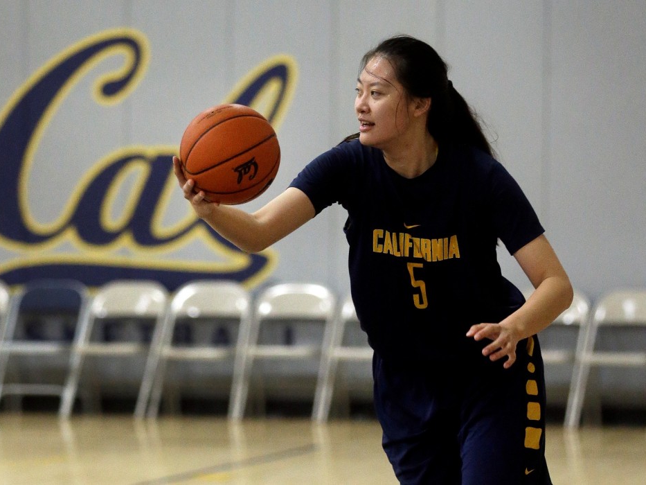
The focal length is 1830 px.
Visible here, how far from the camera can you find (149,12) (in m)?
15.6

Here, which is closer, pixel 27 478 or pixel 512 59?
pixel 27 478

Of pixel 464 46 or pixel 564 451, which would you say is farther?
pixel 464 46

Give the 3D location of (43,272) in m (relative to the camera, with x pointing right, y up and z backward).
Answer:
(-2.42, -0.26, -15.83)

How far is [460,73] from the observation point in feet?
47.5

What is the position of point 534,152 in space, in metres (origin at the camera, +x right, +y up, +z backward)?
(1.65, 0.70, -14.29)

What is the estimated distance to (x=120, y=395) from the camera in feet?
50.4

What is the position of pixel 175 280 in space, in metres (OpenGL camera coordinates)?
(-1.24, -0.32, -15.42)

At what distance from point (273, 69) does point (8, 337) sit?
313 cm

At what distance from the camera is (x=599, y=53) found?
1403 centimetres

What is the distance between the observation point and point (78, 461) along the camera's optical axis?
10220mm

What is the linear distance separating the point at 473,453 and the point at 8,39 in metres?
12.1

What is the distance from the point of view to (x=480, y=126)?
5.06 m

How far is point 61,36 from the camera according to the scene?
15888 millimetres

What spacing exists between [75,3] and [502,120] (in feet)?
13.1

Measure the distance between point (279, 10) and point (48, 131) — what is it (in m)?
2.40

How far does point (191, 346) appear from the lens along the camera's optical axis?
1507 centimetres

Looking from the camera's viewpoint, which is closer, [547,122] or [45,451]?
[45,451]

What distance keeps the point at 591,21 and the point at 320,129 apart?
243 centimetres

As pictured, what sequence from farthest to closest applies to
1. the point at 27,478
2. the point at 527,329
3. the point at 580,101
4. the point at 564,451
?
the point at 580,101
the point at 564,451
the point at 27,478
the point at 527,329

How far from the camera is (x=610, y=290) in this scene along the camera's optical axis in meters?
13.9

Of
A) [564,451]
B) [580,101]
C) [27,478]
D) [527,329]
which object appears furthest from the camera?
[580,101]

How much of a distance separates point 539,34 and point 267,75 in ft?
7.71
